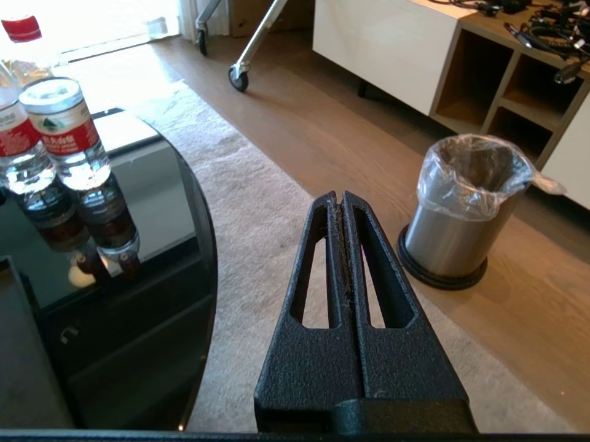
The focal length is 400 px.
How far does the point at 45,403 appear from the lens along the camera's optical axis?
0.350 meters

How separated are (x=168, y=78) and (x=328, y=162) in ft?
2.637

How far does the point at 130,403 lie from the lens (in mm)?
351

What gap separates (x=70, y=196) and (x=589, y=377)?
1021mm

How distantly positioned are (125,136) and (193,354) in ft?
1.239

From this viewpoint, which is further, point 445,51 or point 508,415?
point 445,51

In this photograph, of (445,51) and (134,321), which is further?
(445,51)

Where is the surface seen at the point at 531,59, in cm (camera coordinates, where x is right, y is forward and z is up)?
(60.9, 101.9, 41.6)

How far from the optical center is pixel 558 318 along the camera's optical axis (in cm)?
91.4

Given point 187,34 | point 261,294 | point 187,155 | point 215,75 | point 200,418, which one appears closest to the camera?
point 200,418

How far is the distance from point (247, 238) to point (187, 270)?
61.2cm

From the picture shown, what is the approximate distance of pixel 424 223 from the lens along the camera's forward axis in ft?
2.959

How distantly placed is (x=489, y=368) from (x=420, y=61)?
895 mm

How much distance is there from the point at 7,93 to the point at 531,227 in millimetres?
1190

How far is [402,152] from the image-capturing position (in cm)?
134.4

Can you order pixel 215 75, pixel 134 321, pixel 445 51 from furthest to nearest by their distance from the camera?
1. pixel 215 75
2. pixel 445 51
3. pixel 134 321

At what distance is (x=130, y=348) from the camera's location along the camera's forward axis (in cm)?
38.6

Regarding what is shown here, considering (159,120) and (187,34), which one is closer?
(159,120)

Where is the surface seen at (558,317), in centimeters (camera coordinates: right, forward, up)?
(61.6, 91.4, -22.6)

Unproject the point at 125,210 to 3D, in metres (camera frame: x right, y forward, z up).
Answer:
(-0.210, 0.504, 0.012)

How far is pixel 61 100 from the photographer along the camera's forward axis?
44.0 cm

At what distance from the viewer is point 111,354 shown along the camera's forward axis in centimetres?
38.1

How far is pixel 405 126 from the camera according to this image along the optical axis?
4.764 feet
